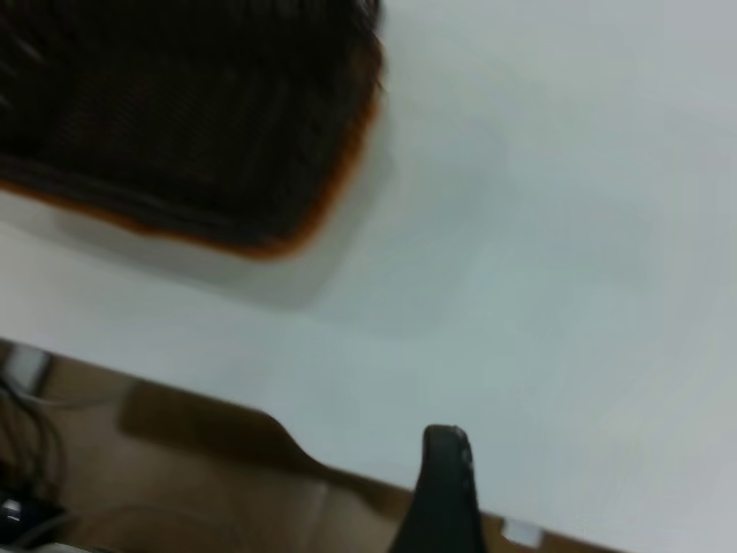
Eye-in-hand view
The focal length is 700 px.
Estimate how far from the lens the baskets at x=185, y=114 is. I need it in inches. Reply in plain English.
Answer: The camera sees the baskets at x=185, y=114 at a depth of 22.6 inches.
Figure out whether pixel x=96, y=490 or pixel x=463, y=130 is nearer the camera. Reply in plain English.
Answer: Of pixel x=463, y=130 and pixel x=96, y=490, the lower depth value goes to pixel x=463, y=130.
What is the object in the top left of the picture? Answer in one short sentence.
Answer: It looks like a dark basket with an orange-brown edge.
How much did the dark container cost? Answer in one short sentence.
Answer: I can't tell its price from the photo.
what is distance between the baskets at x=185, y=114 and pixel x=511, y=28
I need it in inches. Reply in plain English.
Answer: Taking depth into account, the baskets at x=185, y=114 and pixel x=511, y=28 are 11.0 inches apart.
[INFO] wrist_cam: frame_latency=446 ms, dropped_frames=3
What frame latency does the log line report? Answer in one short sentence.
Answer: The log line reports a frame latency of 446 ms.
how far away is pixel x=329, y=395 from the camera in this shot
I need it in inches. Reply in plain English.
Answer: The camera's distance to pixel x=329, y=395 comes out to 20.1 inches.
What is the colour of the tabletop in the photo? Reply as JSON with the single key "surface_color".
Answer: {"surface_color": "white"}
